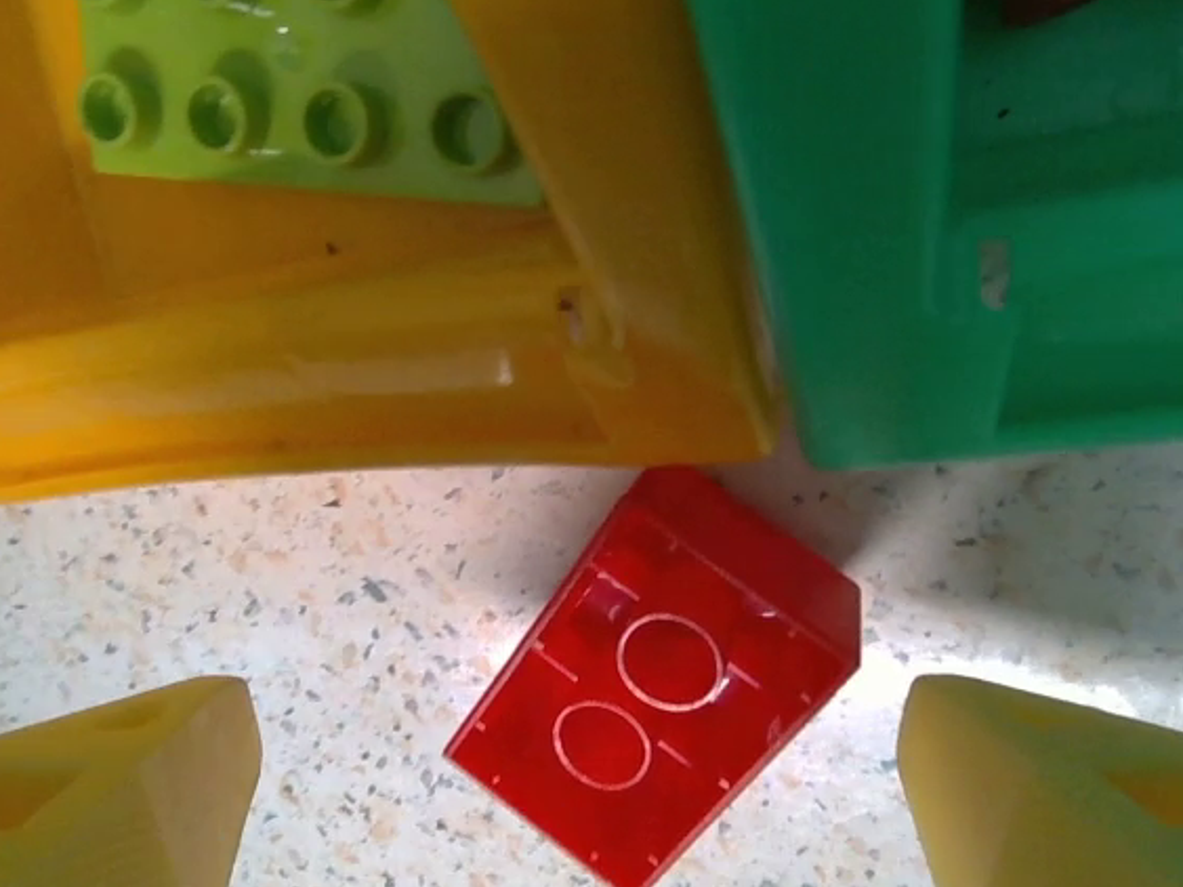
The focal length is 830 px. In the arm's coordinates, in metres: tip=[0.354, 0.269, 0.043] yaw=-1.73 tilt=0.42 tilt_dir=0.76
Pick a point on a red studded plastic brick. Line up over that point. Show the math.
Red studded plastic brick: pixel (698, 633)
Going straight down, the gripper lands at: (599, 678)
Gap right in the image ≈ 0.012 m
Gap up in the image ≈ 0.008 m
Image right, in the arm's axes = (cos(yaw), sin(yaw)) = (cos(-1.73), sin(-1.73)) = (-0.159, -0.987)
Image up, in the arm's axes = (-sin(yaw), cos(yaw)) = (0.987, -0.159)
Move = gap right × image right + gap up × image up = 0.012 × (-0.159, -0.987) + 0.008 × (0.987, -0.159) = (0.006, -0.013) m
Target = tip + move = (0.354, 0.269) + (0.006, -0.013) = (0.360, 0.256) m
Length of the move = √(0.006² + (-0.013)²) = 0.014 m
Lined up before the move (within 0.02 m)? 0.014 < 0.02, so yes
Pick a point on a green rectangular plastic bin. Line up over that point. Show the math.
Green rectangular plastic bin: pixel (988, 204)
Going straight down, the gripper lands at: (599, 678)
Gap right in the image ≈ 0.035 m
Gap up in the image ≈ 0.055 m
Image right, in the arm's axes = (cos(yaw), sin(yaw)) = (cos(-1.73), sin(-1.73)) = (-0.159, -0.987)
Image up, in the arm's axes = (-sin(yaw), cos(yaw)) = (0.987, -0.159)
Move = gap right × image right + gap up × image up = 0.035 × (-0.159, -0.987) + 0.055 × (0.987, -0.159) = (0.049, -0.043) m
Target = tip + move = (0.354, 0.269) + (0.049, -0.043) = (0.403, 0.226) m
Length of the move = √(0.049² + (-0.043)²) = 0.065 m
Lined up before the move (within 0.02 m)? 0.065 ≥ 0.02, so no
